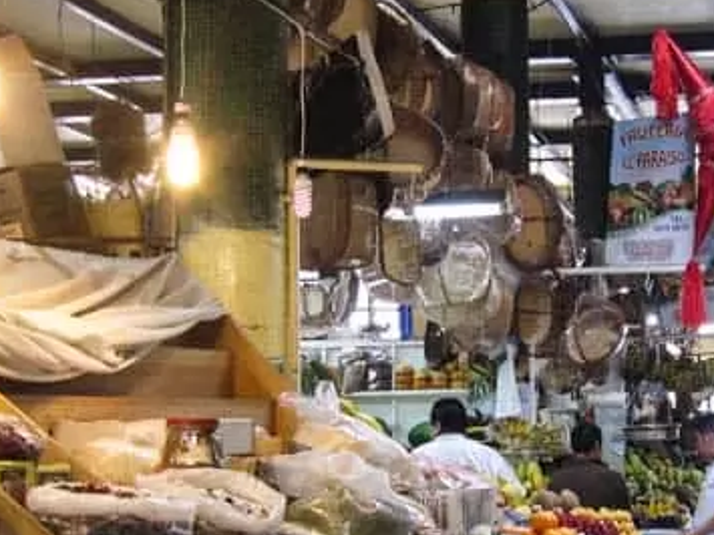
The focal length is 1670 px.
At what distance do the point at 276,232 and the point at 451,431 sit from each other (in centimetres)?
372

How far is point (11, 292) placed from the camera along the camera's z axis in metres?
4.91

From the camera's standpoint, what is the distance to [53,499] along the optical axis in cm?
321

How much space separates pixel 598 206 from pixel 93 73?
15.9ft

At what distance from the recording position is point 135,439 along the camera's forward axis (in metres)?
4.30

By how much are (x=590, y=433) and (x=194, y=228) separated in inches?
216

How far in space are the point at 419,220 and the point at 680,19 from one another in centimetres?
469

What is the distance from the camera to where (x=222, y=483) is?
3.93 metres

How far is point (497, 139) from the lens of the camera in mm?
9531

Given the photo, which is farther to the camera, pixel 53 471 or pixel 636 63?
pixel 636 63

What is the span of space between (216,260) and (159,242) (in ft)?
1.26

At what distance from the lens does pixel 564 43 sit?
46.9 feet

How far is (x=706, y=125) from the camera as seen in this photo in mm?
8753

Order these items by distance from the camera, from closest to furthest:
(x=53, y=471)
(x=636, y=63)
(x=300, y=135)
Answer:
(x=53, y=471)
(x=300, y=135)
(x=636, y=63)

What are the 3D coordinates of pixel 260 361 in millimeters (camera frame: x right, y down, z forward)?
(-331, 321, 5698)

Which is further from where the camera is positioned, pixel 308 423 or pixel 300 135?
pixel 300 135

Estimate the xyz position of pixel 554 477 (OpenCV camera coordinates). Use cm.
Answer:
(129, 138, 1089)

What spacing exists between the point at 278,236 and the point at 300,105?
0.58m

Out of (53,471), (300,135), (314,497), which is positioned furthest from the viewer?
(300,135)

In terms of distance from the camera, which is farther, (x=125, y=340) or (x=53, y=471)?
(x=125, y=340)

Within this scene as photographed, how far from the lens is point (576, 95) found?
15918 mm

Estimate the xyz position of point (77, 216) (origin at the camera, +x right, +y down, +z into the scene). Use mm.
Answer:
(-995, -182, 5921)

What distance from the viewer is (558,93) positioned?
52.5 feet
